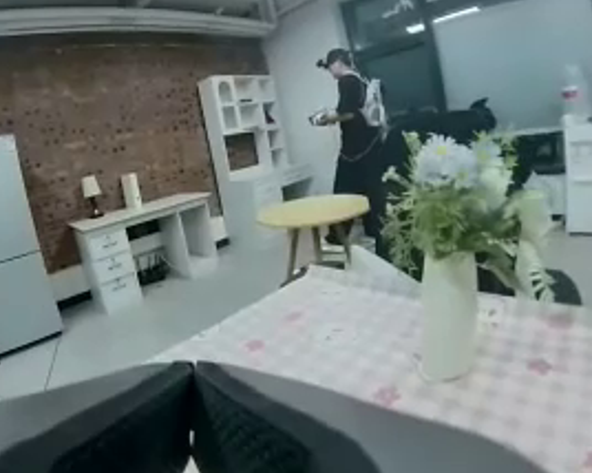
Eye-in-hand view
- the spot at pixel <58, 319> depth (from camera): 202.2 centimeters
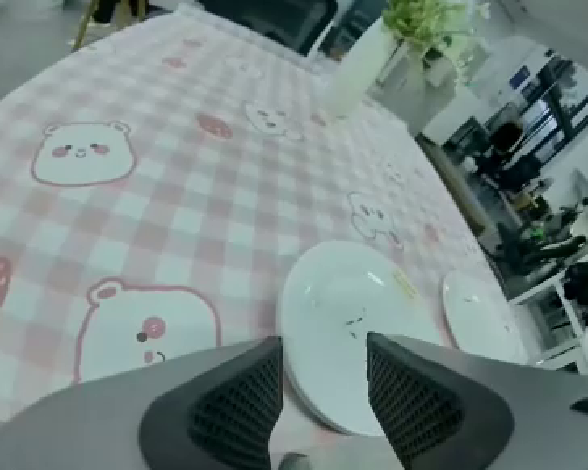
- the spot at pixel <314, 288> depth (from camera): 18.7 centimeters
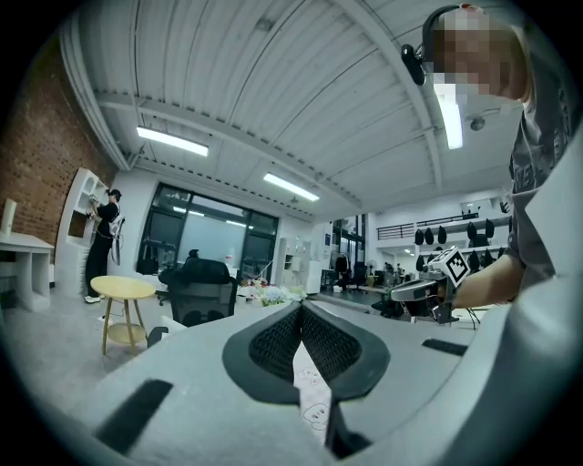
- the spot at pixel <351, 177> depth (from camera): 261.5 centimeters
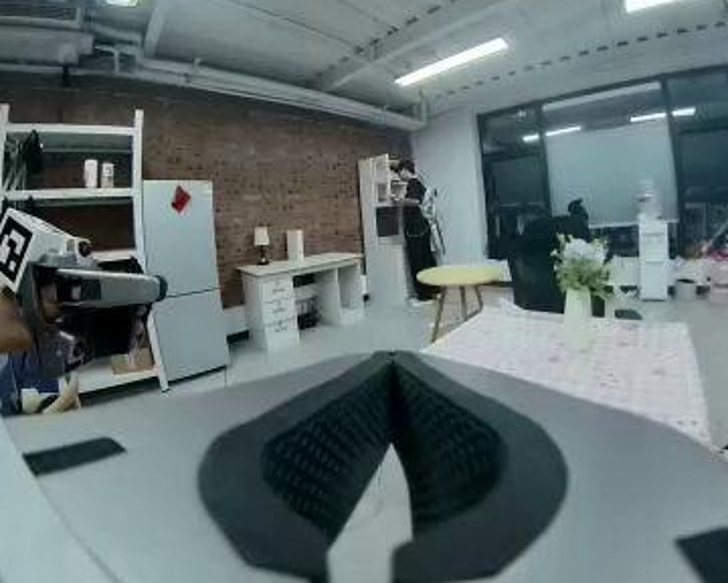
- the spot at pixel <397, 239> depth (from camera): 430.0 centimeters
